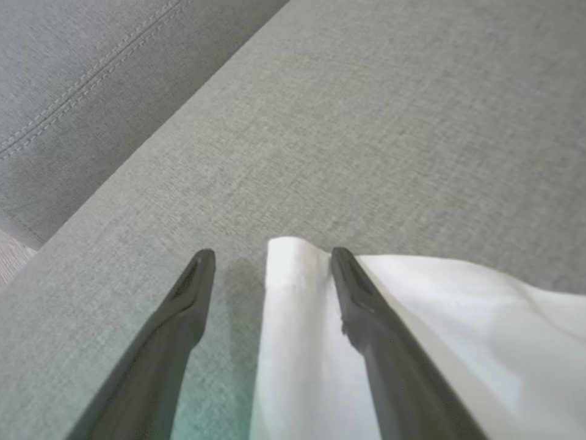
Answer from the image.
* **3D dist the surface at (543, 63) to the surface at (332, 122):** 89 millimetres.
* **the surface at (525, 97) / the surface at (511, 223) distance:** 56 millimetres.
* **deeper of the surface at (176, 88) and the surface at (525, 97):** The surface at (176, 88).
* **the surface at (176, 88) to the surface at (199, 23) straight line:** 59 millimetres.
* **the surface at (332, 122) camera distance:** 134 millimetres.
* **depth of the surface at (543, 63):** 127 millimetres.
